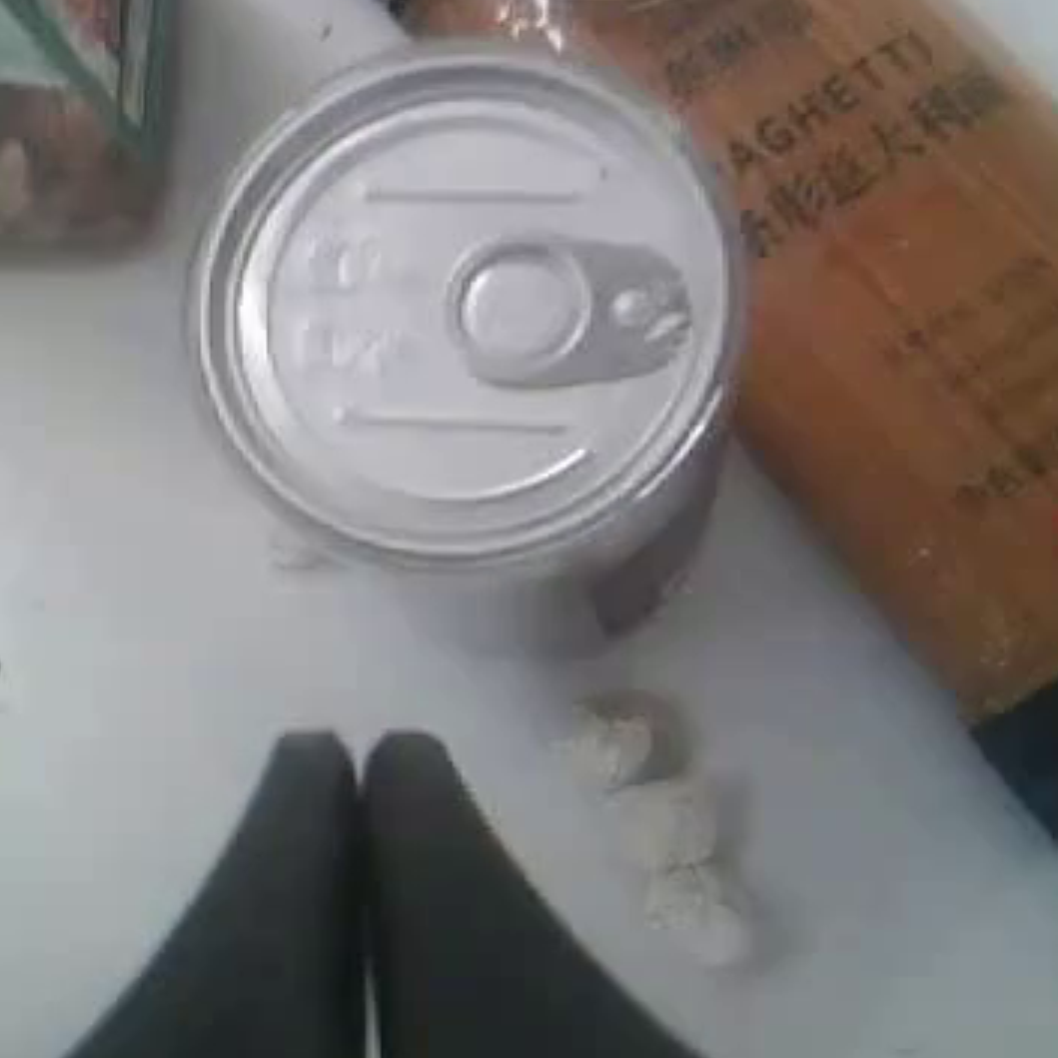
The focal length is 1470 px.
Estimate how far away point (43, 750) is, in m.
0.315
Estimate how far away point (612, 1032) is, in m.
0.078
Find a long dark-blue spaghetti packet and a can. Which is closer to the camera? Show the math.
Long dark-blue spaghetti packet: at (1014, 394), depth ~ 27.0 cm
Can: at (469, 283), depth ~ 19.6 cm
Depths: 19.6 < 27.0
Answer: can
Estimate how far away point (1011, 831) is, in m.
0.281
